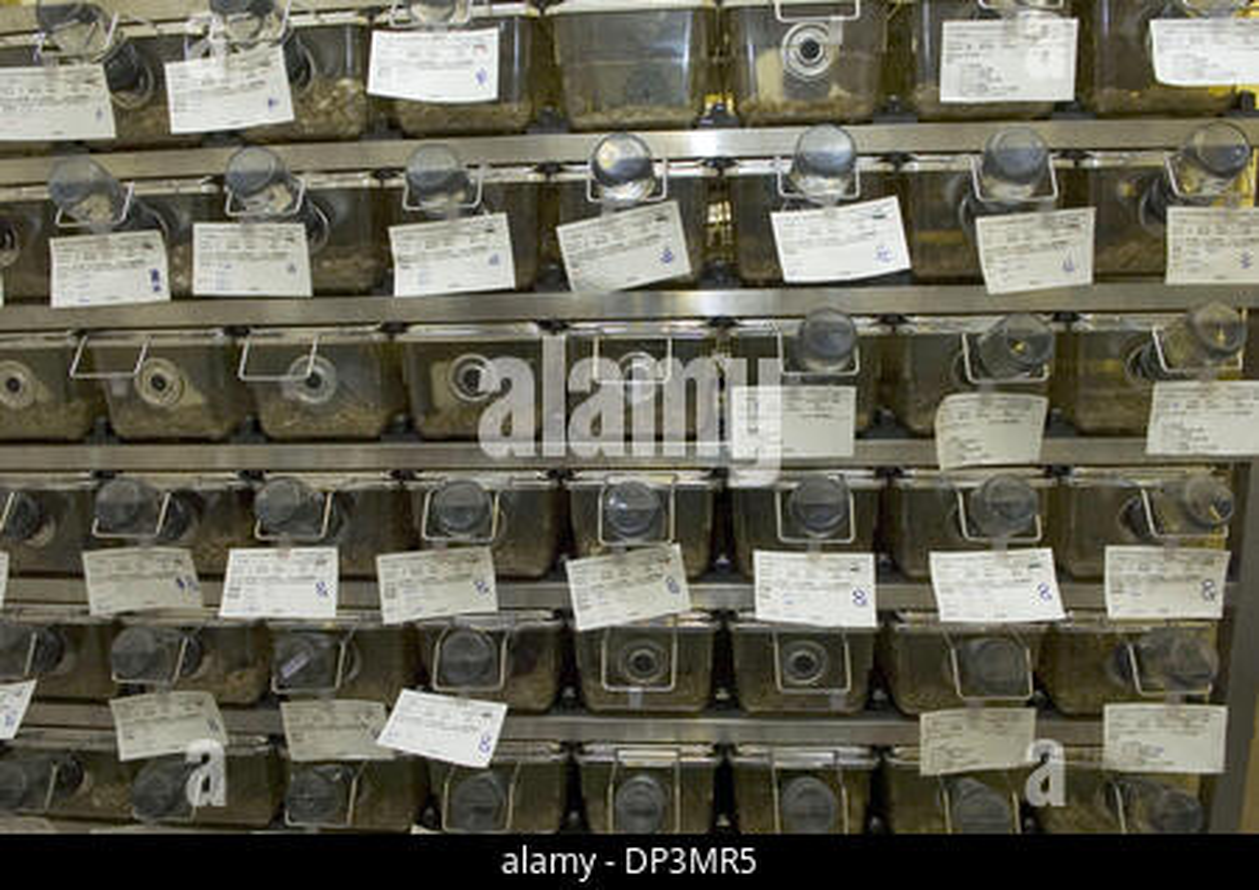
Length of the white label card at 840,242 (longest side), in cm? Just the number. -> 12
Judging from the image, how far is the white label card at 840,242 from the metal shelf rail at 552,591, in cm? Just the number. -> 47
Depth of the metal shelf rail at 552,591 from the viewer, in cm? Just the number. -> 134
